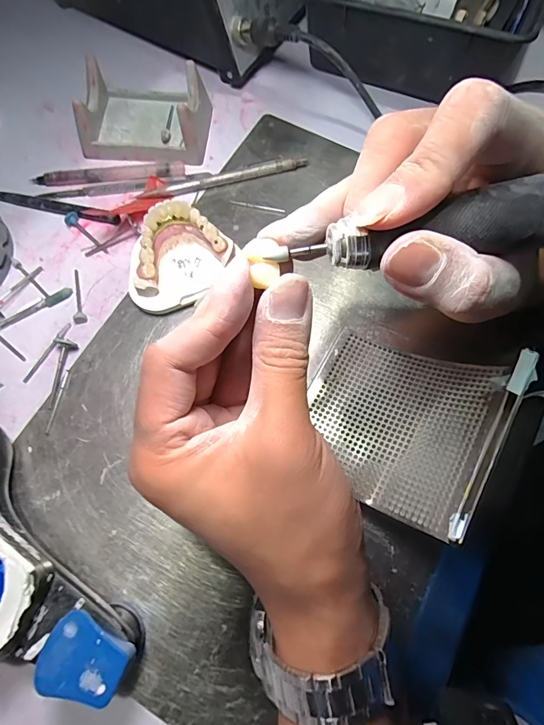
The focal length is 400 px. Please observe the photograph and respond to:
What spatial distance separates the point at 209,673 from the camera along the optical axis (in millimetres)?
219

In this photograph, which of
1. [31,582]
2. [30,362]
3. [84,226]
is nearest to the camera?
[31,582]

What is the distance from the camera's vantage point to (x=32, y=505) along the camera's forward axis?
248 mm

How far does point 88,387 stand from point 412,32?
0.349 meters

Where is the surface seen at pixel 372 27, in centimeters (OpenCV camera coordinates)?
(7.6, -25.6, 30.4)

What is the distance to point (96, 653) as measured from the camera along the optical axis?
0.620ft

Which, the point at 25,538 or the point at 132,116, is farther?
the point at 132,116

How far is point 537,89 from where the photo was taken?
34.6 cm

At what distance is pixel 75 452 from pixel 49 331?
0.296 ft

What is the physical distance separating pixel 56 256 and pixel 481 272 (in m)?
0.295

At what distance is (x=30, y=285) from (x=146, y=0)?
24.9cm

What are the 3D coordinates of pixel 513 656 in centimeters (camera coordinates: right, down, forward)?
(20.2, 24.6, 33.3)

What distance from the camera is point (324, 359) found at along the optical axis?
0.270 m

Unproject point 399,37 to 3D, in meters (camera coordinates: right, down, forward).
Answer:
(0.097, -0.248, 0.304)

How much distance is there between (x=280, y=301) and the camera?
0.138 metres

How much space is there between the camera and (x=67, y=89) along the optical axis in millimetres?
350

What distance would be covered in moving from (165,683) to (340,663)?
0.135m

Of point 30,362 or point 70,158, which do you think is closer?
point 30,362

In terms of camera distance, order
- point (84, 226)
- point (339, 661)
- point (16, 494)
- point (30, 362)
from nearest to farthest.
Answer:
point (339, 661)
point (16, 494)
point (30, 362)
point (84, 226)

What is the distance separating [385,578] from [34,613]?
0.631 ft

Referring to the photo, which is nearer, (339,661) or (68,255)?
(339,661)

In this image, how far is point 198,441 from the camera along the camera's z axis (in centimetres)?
14.1

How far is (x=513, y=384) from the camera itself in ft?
0.627
